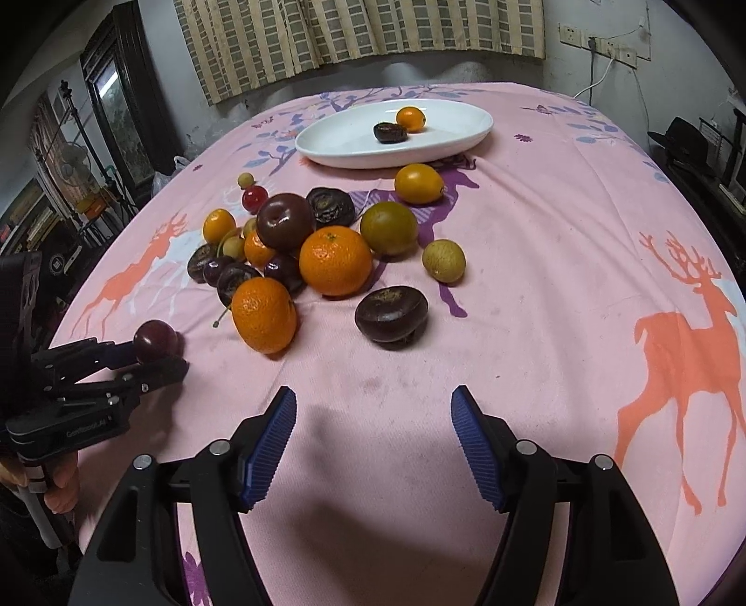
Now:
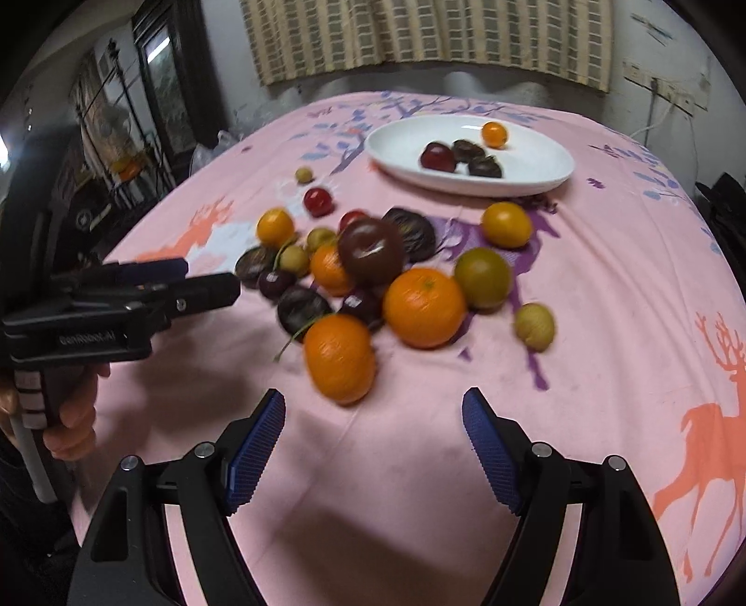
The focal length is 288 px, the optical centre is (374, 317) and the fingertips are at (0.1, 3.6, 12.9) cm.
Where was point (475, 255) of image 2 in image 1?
[377, 208]
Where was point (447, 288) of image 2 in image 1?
[348, 237]
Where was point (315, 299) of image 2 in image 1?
[246, 273]
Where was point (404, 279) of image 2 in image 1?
[311, 238]
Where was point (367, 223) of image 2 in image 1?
[278, 200]
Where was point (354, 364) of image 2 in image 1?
[269, 313]
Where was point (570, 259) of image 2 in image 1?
[487, 202]
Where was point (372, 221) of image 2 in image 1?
[283, 197]
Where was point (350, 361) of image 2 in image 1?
[265, 311]
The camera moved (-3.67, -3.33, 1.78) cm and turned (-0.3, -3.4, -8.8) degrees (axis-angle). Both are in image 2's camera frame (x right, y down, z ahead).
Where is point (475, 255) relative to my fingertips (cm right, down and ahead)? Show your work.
Match in image 1: (377, 208)
Lens distortion: too large to triangulate
Depth ≈ 15.8 cm
Right of the camera ≈ 5.9 cm
Down from the camera ≈ -3.6 cm
From the fingertips = (right, down, depth) − fingertips = (5.9, -3.6, 15.8) − (0.1, 3.6, 12.9) = (5.8, -7.2, 2.9) cm
Would closing now pinch that exact spot? no
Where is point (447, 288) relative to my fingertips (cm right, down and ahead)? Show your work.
Match in image 1: (348, 237)
Lens distortion: small
With the camera's turn undone = (348, 237) rotated by (0.3, 3.4, 8.8) degrees = (378, 234)
Shift in x = 378 − 447 = -69 px
Pixels from centre = 378 − 374 = 4 px
Depth = (focal length × move right − pixels from centre × move ahead) / shift = (288 × (-3.67) − 4 × 1.78) / (-69) = (-1056.96 − 7.12) / (-69) = -1064.08 / (-69) = 15.4 cm
Right of the camera = (x − centre x) × depth / focal length = (447 − 374) × 15.4 / 288 = 3.9 cm
Down from the camera = (y − centre y) × depth / focal length = (288 − 317) × 15.4 / 288 = -1.6 cm
From the fingertips = (right, down, depth) − fingertips = (3.9, -1.6, 15.4) − (0.1, 3.6, 12.9) = (3.8, -5.2, 2.5) cm
Would closing now pinch that exact spot? no
